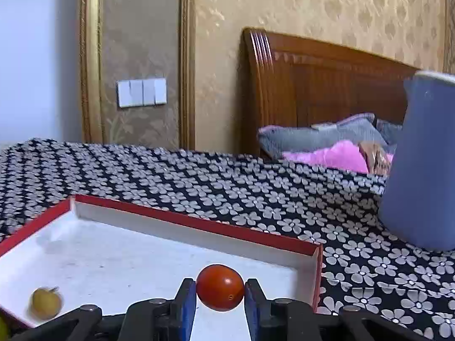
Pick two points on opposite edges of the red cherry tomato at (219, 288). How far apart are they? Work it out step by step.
Actual size ≈ 1.9 cm
Edges: (210, 308), (230, 268)
Size in the image = sqrt((230 - 210)^2 + (308 - 268)^2) = 45 px
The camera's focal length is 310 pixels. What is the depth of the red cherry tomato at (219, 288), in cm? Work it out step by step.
Distance from the camera = focal length * actual size / size in the image = 310 * 1.9 / 45 = 13.1 cm
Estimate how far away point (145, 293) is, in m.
0.282
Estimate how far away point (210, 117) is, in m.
1.200
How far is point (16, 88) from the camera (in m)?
0.849
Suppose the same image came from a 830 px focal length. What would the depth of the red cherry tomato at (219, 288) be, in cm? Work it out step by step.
Distance from the camera = focal length * actual size / size in the image = 830 * 1.9 / 45 = 35.0 cm
